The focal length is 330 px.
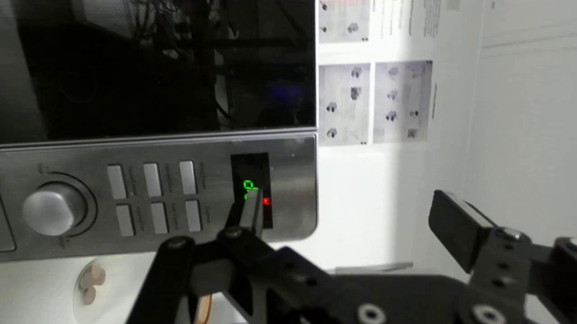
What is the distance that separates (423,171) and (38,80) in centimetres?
70.8

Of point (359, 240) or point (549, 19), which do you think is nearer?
point (549, 19)

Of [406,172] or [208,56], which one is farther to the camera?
[406,172]

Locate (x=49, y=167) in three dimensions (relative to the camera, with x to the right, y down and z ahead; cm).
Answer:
(-14.8, 0.3, 20.3)

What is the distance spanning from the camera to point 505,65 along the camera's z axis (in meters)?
0.595

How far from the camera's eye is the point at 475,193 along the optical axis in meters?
0.715

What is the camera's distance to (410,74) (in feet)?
2.199

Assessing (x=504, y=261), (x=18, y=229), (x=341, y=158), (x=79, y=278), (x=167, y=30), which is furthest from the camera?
(x=341, y=158)

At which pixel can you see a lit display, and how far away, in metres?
(251,166), 0.210 metres

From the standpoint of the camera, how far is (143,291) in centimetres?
8.6

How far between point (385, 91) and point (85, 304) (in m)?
0.609

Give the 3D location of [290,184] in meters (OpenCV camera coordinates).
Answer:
(0.001, 0.015, 0.216)

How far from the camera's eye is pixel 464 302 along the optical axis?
89mm

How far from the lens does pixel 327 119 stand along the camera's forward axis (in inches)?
27.29

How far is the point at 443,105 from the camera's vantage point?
2.272 ft

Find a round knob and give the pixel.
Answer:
(54, 207)

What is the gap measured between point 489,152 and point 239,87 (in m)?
0.634

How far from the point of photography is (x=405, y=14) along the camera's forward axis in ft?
2.084

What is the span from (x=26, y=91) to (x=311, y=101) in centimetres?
16.5
